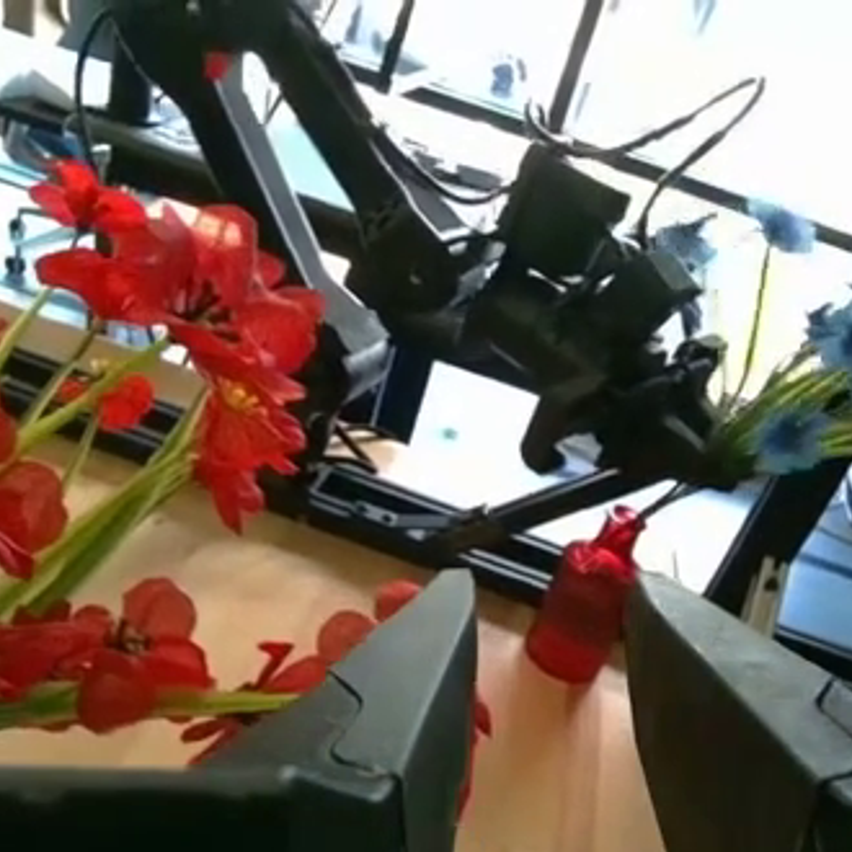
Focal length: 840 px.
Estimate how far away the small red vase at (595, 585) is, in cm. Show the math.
Real size: about 13.3 cm
Edge pixels: (554, 678), (629, 510)
Size in pixels = sqrt((629 - 554)^2 + (678 - 510)^2) = 184 px
Distance from the camera = focal length * real size / size in pixels = 840 * 13.3 / 184 = 60.7 cm
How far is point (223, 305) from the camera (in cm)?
17.0
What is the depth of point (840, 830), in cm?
5.9
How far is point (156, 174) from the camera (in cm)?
95.1
